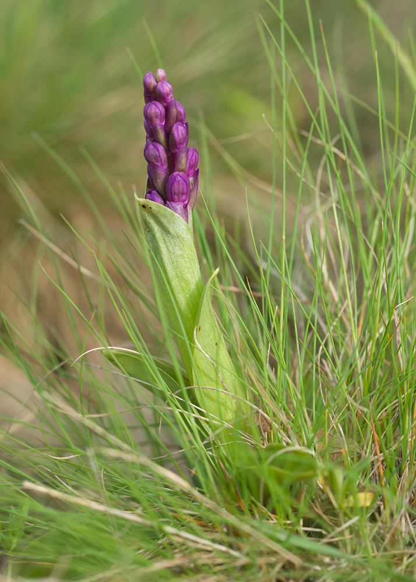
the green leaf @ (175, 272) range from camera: 7.2 in
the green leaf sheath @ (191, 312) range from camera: 7.3 in
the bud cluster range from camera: 7.1 in
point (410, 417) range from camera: 6.9 in
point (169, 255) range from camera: 7.1 in
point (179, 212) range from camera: 7.1 in
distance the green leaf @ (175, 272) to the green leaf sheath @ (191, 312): 0.6 in
